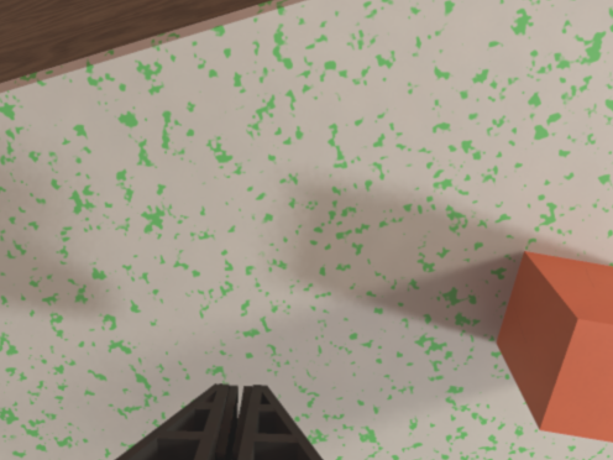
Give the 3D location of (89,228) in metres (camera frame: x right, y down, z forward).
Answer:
(-0.050, 0.000, 0.143)

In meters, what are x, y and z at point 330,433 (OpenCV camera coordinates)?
(0.006, 0.052, 0.161)

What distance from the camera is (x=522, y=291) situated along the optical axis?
0.457 feet

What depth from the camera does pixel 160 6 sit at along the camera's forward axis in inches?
31.64

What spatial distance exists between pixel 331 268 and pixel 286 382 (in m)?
0.033

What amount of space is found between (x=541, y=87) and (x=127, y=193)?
0.093 meters

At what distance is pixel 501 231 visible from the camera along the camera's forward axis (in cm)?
14.1

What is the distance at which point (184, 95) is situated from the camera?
13.2 centimetres

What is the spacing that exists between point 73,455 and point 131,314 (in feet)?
0.150

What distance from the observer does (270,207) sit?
14.0 centimetres

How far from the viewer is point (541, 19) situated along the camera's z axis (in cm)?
12.4

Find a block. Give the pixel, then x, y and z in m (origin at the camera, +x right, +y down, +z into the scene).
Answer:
(600, 353), at (0.054, 0.022, 0.114)

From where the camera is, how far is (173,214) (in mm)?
142

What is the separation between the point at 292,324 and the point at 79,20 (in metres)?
0.785

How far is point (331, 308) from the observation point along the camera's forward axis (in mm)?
149
